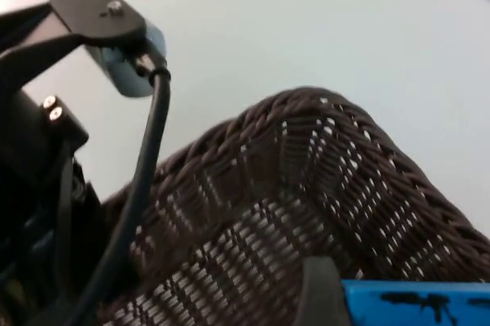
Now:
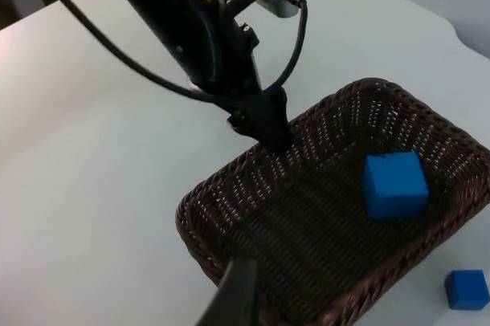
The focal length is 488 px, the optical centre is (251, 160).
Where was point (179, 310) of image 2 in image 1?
out of view
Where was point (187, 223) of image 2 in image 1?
out of view
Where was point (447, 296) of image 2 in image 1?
out of view
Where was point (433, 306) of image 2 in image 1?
out of view
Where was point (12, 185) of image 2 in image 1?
out of view
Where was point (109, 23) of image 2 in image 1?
hidden
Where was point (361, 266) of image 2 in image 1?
out of view
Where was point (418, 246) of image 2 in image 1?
out of view
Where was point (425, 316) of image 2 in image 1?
out of view
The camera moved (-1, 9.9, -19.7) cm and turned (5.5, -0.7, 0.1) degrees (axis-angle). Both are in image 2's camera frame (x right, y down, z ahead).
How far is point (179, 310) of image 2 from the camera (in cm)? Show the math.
Match in image 1: out of view, so can't triangulate
Depth ≈ 48.9 cm
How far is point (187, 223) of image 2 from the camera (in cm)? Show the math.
Match in image 1: out of view, so can't triangulate
Depth ≈ 46.7 cm
